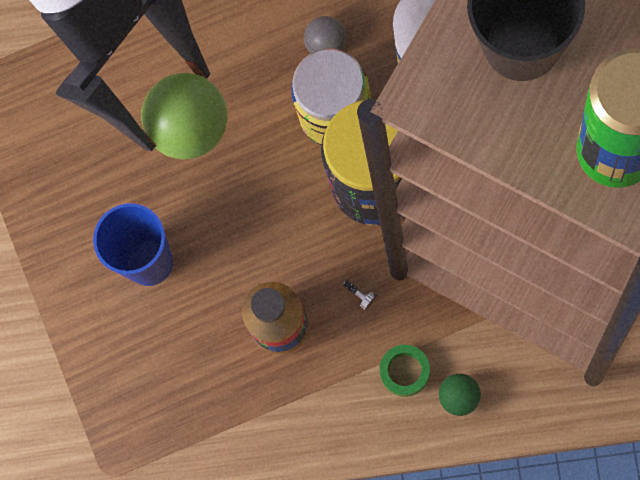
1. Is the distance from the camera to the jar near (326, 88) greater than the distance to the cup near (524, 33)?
Yes
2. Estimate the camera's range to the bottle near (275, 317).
About 158 cm
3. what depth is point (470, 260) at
About 155 cm
